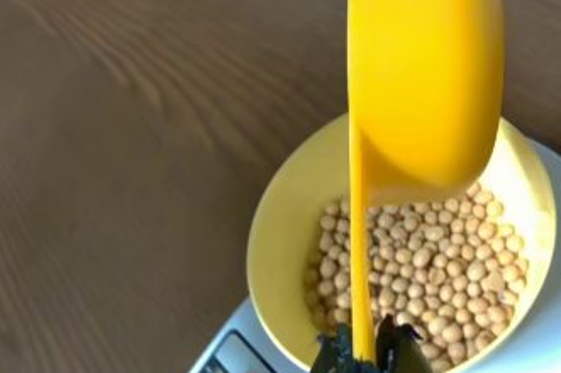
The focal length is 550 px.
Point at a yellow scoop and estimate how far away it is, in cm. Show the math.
Location: (422, 19)
Edge pixels: (349, 139), (494, 139)
Apparent size = 494 − 349 = 145 px
True size ≈ 2.9 cm
Depth = focal length × true size ÷ apparent size = 550 × 2.9 ÷ 145 = 11.0 cm
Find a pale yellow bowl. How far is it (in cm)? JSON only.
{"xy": [307, 185], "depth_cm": 24.5}
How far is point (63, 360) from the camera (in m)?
0.335
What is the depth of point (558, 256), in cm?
21.9
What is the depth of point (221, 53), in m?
0.436
